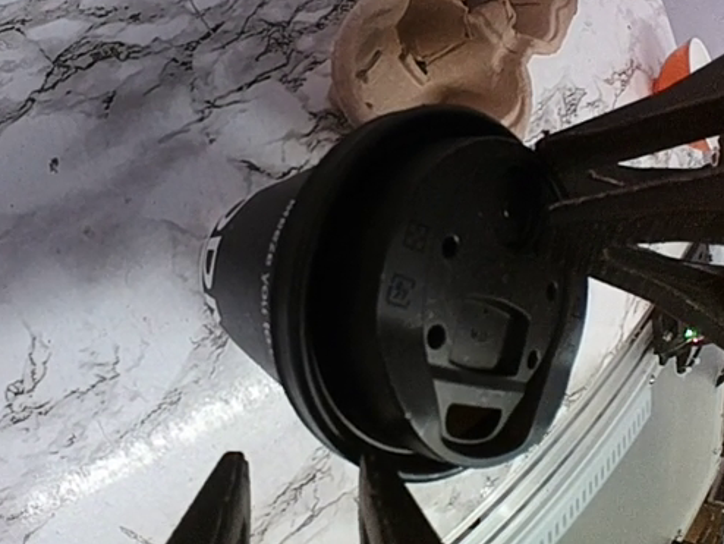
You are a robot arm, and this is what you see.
> Say someone nudges the marble straight away from the middle of the picture. Would it slide right or left?
Left
> Answer true or false: the marble is to the right of the cup.
False
> Viewed upside down, would the cup look higher in the photo than the marble?
Yes
> Suppose the gripper picks items starting from the bottom of the frame and working up. Which of the cup or the marble does it pick second?
The marble
